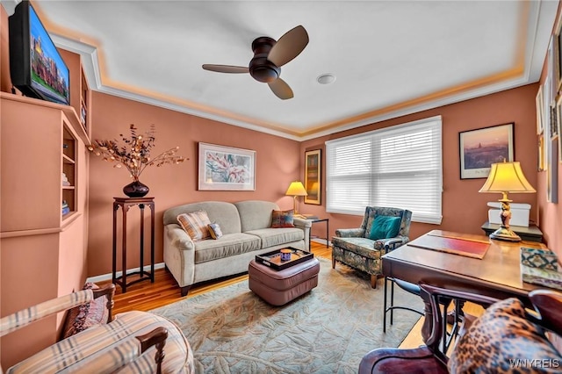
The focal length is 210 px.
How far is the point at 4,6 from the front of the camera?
137 centimetres

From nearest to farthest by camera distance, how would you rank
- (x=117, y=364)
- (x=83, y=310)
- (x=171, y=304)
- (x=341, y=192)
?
(x=117, y=364) → (x=83, y=310) → (x=171, y=304) → (x=341, y=192)

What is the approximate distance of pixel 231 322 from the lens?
191 centimetres

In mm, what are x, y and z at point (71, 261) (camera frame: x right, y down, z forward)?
(-1610, 570, 1622)

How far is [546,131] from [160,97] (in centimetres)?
432

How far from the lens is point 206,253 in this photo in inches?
102

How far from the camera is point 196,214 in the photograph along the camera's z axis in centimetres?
312

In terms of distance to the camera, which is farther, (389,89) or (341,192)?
(341,192)

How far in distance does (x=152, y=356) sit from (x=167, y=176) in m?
2.73

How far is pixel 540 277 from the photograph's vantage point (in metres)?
1.00

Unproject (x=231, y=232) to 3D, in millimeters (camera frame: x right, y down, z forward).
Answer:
(-832, 758, 3539)

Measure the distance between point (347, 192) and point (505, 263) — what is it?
9.97 ft

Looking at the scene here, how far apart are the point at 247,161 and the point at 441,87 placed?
321cm

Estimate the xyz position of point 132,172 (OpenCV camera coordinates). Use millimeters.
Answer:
(-1882, -183, 2668)

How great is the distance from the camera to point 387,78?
2580mm

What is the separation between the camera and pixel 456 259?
1.33 metres

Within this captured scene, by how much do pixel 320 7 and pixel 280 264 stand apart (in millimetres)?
2264

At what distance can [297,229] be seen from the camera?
3742 millimetres

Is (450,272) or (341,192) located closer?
(450,272)

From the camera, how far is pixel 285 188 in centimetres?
492

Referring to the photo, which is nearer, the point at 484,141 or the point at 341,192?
the point at 484,141

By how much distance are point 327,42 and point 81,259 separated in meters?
3.22

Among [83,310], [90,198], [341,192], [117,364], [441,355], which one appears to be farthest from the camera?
[341,192]
